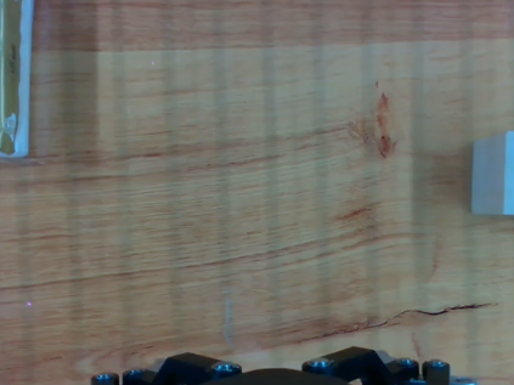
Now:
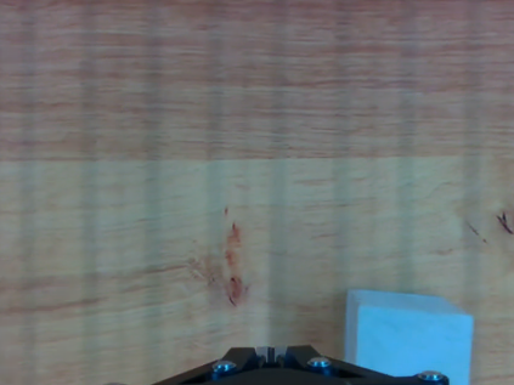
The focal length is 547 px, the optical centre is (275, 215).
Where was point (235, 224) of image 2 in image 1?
[384, 94]
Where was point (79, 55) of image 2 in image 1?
out of view
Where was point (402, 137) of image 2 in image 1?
[512, 23]
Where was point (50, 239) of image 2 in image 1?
[238, 110]
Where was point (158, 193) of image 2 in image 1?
[323, 71]
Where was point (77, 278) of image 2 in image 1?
[260, 140]
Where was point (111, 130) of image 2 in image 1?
[284, 22]
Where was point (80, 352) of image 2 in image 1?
[265, 198]
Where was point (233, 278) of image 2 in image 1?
[383, 136]
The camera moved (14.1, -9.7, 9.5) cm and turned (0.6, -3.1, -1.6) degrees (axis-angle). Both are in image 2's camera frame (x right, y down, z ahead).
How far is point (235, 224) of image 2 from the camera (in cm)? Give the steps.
In image 1: (384, 94)
Lens distortion: small
With the camera's turn undone = (384, 94) rotated by (-0.6, 3.1, 1.6) degrees = (418, 102)
Parallax in x = 418 - 235 = 183 px
Pixels from centre = 418 - 275 = 143 px
Depth = (focal length × move right - pixels from centre × move ahead) / parallax = (547 × 14.1 - 143 × 9.5) / 183 = (7712.7 - 1358.5) / 183 = 6354.2 / 183 = 34.7 cm
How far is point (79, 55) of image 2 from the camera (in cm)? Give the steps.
In image 1: out of view, so can't triangulate
Depth by eye ≈ 35.1 cm
